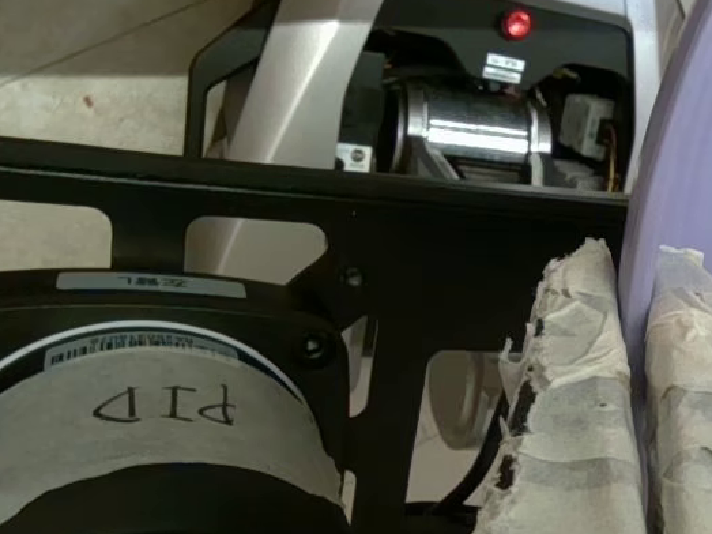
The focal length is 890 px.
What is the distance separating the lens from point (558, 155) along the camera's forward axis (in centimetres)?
90.9

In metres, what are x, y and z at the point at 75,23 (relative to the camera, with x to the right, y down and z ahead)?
(-0.264, -0.235, 0.959)

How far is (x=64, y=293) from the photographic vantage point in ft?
0.78

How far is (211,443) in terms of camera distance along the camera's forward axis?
18.5 cm

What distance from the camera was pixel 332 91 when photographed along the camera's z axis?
82.6cm

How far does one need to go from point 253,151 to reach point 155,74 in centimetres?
20.7

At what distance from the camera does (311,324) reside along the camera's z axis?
239mm

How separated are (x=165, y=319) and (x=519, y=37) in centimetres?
66.6

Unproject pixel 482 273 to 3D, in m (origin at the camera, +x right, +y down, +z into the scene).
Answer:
(0.037, 0.002, 0.255)

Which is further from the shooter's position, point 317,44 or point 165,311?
point 317,44

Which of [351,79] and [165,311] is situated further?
[351,79]

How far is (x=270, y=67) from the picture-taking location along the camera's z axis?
0.83m

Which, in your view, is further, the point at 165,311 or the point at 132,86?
the point at 132,86

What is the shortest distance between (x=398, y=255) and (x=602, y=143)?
70.7cm

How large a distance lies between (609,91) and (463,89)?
6.17 inches

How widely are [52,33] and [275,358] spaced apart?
0.81 m

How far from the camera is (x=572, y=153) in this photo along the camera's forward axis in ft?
2.98

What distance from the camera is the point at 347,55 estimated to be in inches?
32.25

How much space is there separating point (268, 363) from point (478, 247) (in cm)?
6.7

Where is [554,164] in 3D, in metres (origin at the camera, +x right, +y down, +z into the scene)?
(0.205, -0.107, 0.901)

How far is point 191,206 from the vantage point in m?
0.25
